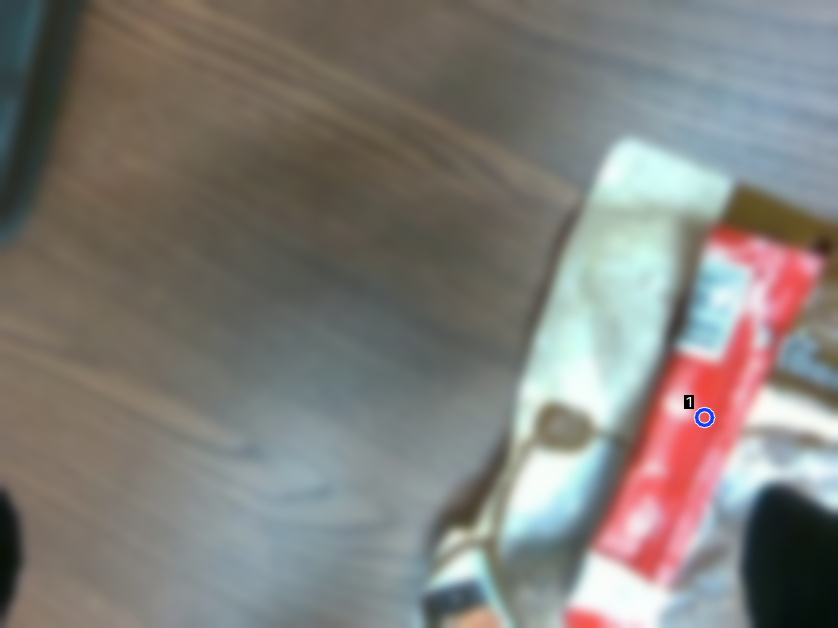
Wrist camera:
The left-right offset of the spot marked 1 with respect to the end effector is 11.2 cm right.
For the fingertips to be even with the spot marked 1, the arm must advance 11.4 cm.
